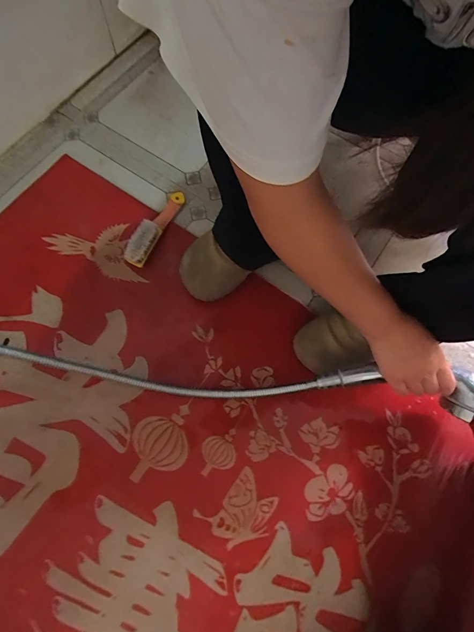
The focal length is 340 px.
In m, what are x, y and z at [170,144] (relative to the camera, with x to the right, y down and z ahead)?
(-0.129, -0.334, 0.665)

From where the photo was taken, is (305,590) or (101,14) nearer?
(305,590)

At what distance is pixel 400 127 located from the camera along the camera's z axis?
39.9 centimetres

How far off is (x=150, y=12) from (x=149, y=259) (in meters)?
0.37

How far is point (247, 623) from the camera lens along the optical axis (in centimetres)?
41.6

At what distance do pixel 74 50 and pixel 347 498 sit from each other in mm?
975

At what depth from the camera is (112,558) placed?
0.43 metres

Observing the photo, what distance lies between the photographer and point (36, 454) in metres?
0.47

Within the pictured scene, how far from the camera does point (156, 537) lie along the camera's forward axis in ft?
1.45

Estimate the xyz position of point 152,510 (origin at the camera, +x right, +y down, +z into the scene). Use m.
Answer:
(-0.112, 0.257, 0.451)

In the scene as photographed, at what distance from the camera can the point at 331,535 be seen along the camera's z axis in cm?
44.6

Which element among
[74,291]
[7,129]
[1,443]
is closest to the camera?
[1,443]

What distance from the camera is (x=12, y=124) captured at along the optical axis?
2.056 feet

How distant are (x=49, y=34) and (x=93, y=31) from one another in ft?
0.28

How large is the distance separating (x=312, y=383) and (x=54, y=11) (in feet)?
2.70

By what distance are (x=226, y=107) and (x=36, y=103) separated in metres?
0.66

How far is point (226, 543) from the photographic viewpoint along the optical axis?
438 millimetres

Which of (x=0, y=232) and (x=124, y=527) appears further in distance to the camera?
(x=0, y=232)

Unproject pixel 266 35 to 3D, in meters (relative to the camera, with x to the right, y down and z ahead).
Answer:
(0.015, -0.139, 0.169)

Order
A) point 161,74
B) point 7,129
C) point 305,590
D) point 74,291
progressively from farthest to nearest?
point 161,74, point 7,129, point 74,291, point 305,590

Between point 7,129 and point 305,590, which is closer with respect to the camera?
point 305,590

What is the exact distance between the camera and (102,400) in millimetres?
497

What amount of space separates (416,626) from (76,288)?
0.65 meters
